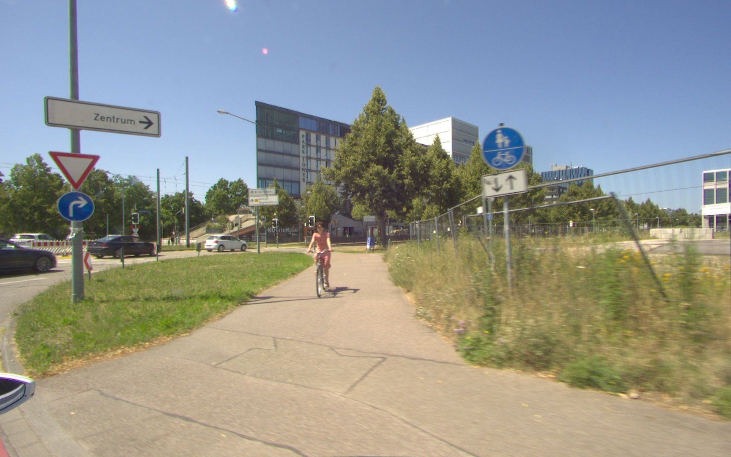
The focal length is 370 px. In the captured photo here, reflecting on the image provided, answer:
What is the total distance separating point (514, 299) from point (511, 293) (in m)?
0.49

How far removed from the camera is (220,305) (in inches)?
316

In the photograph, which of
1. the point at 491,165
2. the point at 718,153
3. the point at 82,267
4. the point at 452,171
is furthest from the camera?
the point at 452,171

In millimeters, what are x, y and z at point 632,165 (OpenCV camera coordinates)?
(2538, -642, 3551)

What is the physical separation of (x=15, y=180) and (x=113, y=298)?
6382 cm

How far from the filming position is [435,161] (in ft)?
138

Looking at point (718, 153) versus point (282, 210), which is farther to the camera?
point (282, 210)

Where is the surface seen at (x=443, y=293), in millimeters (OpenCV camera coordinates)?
(1317, 949, 6347)

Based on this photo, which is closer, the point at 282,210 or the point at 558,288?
the point at 558,288

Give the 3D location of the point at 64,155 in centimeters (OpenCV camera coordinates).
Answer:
(-634, -162, 785)

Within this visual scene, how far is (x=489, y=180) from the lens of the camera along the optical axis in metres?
5.49

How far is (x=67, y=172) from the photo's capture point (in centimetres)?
789

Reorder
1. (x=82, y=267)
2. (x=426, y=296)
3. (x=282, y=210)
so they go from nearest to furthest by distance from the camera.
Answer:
(x=426, y=296)
(x=82, y=267)
(x=282, y=210)

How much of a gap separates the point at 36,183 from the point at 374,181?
55.5 meters

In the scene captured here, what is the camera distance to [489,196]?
550 centimetres

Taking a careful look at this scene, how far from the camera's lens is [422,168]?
33570 mm

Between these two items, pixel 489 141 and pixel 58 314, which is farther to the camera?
pixel 58 314

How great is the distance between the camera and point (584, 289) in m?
4.14

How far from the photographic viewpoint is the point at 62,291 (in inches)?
358

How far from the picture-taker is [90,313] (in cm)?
652

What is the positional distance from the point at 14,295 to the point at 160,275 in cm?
366

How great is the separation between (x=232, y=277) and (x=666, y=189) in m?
11.3

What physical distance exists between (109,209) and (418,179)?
4628 cm
